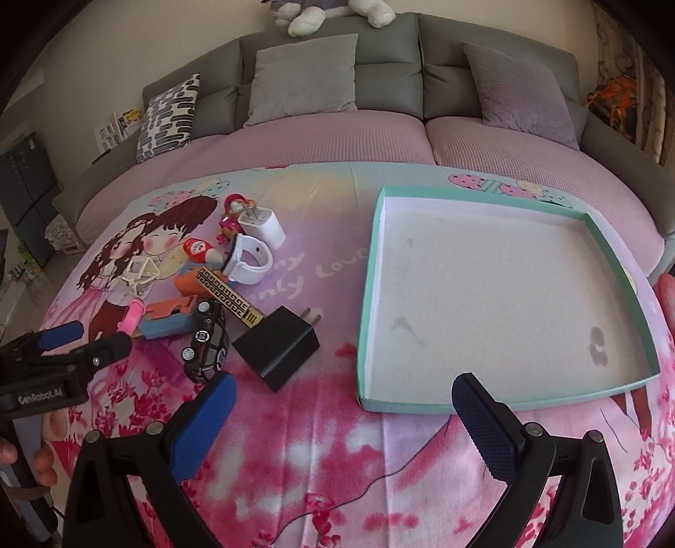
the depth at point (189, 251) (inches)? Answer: 11
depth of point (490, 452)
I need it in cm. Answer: 7
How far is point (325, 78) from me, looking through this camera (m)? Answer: 0.64
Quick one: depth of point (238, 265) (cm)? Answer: 22
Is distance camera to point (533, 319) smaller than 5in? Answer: no
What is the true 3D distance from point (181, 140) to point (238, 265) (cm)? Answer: 109
